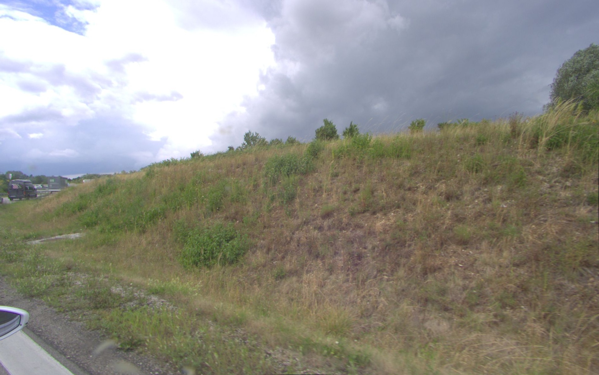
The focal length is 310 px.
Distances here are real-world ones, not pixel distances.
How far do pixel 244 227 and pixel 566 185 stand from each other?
271 inches

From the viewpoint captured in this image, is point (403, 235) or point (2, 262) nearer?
point (403, 235)

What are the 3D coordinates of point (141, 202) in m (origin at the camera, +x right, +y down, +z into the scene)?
(-6.55, 0.36, 12.66)

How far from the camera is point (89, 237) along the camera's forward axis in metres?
10.0

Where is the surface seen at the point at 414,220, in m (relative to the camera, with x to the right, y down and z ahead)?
(2.28, 0.52, 6.07)

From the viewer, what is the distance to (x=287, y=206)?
308 inches

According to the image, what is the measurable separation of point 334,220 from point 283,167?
10.7 ft

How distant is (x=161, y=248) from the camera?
28.5 ft

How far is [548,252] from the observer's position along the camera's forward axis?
4.57m

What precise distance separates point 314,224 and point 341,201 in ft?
3.10

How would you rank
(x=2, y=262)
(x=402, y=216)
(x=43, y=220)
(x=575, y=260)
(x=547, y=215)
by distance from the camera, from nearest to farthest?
(x=575, y=260) → (x=547, y=215) → (x=402, y=216) → (x=2, y=262) → (x=43, y=220)

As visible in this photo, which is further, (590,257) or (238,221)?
(238,221)

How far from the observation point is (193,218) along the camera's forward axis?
9.17 metres

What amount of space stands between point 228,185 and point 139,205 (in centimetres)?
473

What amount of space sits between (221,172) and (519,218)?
955cm

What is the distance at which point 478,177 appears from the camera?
21.1 ft

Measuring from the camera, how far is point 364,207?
6.96m

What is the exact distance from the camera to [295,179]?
8.94 metres

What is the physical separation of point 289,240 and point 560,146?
5948mm

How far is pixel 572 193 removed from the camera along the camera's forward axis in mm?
5316

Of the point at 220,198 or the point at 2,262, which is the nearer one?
the point at 2,262

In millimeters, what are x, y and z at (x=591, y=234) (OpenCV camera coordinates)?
(4347, 594, 4566)

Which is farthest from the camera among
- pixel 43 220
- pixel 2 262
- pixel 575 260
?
pixel 43 220
